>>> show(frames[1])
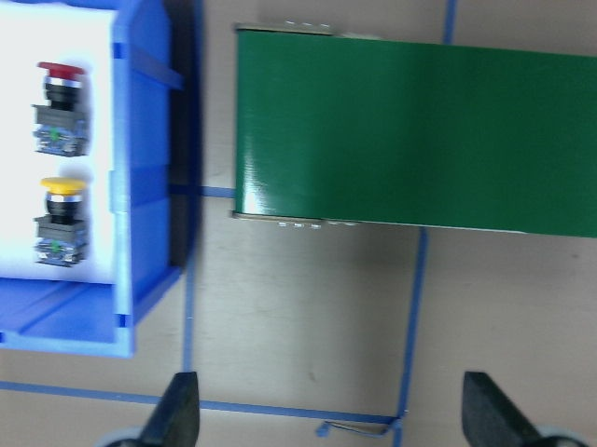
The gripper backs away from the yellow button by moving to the right.
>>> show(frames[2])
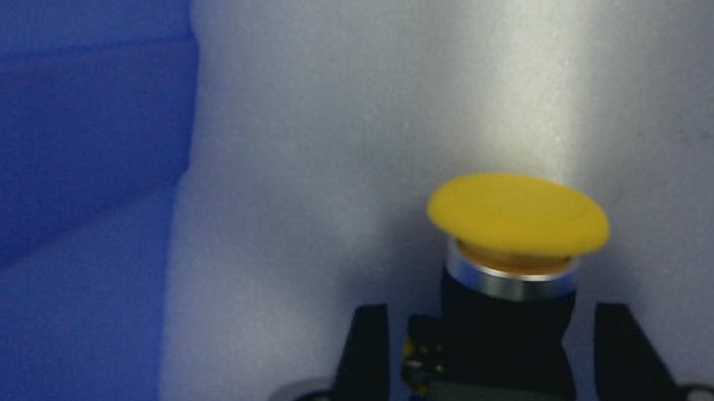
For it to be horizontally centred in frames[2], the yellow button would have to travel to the left.
